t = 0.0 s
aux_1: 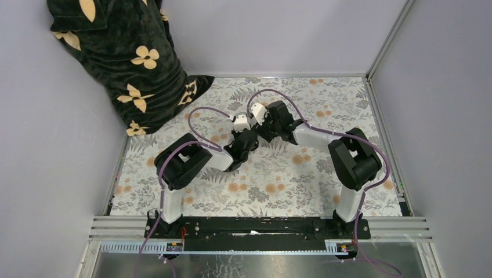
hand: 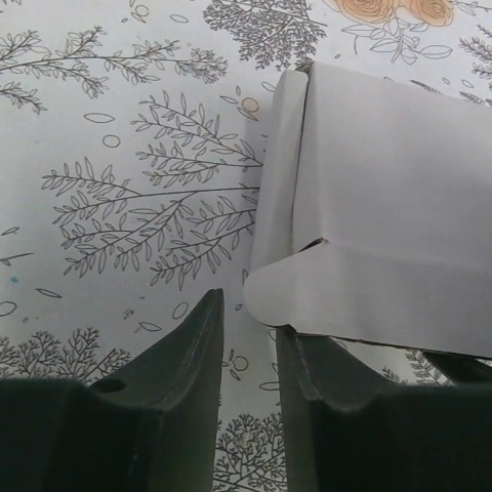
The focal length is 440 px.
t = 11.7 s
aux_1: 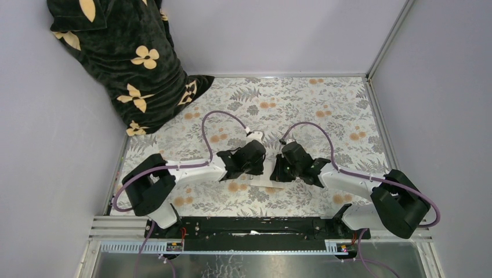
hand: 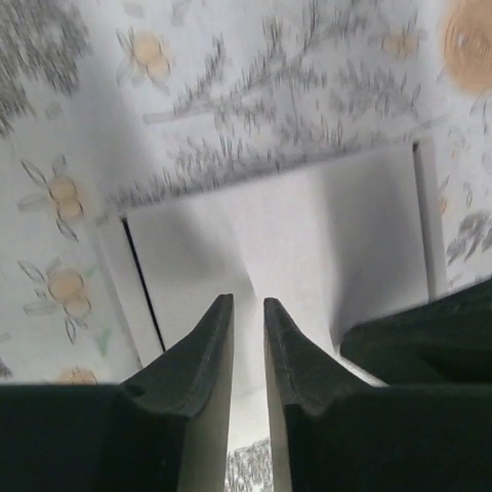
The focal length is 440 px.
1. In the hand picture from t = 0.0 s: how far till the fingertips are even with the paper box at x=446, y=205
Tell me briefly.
0.016 metres forward.
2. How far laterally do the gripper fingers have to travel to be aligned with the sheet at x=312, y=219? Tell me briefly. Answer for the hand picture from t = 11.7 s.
Around 0.023 metres right.
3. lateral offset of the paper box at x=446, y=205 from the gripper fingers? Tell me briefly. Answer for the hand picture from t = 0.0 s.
0.060 metres right.
